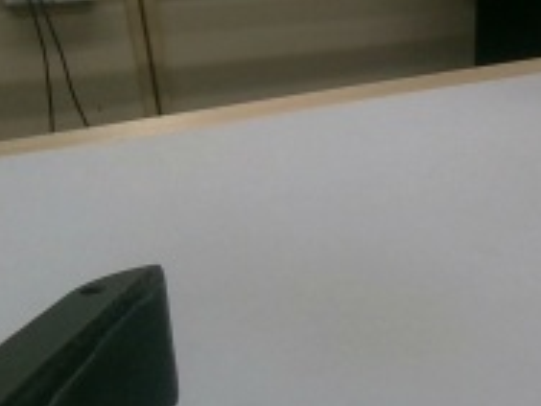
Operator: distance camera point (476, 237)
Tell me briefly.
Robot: Looking through the camera, point (476, 237) is about 29.8 centimeters away.
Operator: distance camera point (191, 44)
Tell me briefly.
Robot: Looking through the camera, point (191, 44) is about 158.3 centimeters away.
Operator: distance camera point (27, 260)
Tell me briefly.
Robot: Looking through the camera, point (27, 260) is about 30.8 centimeters away.
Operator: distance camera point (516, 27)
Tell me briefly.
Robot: Looking through the camera, point (516, 27) is about 146.2 centimeters away.
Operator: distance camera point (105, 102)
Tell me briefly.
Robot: Looking through the camera, point (105, 102) is about 154.3 centimeters away.
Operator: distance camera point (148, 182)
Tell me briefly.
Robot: Looking through the camera, point (148, 182) is about 37.9 centimeters away.
